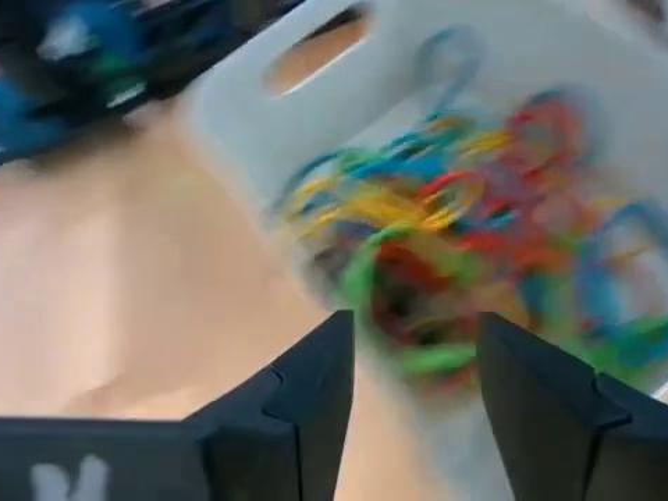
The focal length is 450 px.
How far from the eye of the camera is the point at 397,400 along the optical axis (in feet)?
0.621

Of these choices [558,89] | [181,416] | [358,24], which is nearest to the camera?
[558,89]

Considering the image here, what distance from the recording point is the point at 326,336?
90mm

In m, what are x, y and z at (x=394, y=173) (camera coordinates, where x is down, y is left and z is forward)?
(-0.034, -0.027, 0.198)

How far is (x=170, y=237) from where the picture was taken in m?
0.268

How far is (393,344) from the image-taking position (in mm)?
170

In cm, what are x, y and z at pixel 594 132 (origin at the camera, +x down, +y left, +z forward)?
(-4.9, -10.9, 18.2)

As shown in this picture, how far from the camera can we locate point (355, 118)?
0.789 feet

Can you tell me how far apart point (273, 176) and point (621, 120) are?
0.158 meters

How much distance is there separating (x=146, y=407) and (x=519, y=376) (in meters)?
0.200

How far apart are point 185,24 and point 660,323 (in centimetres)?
32.6

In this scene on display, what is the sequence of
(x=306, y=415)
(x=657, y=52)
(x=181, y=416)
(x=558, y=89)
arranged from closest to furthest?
(x=306, y=415) → (x=657, y=52) → (x=558, y=89) → (x=181, y=416)

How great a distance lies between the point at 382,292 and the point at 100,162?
9.38 inches

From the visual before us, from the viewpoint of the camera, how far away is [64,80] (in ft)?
0.981

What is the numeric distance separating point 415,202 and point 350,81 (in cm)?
7.7

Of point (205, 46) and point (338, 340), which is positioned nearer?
point (338, 340)

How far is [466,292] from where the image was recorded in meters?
0.176

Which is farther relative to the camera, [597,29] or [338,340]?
[597,29]

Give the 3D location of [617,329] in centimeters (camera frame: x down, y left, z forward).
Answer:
(3.1, -11.2, 16.9)

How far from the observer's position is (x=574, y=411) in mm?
61

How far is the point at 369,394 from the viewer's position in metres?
0.195

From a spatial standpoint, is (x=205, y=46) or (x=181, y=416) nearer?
(x=181, y=416)

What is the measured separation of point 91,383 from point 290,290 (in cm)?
11.6
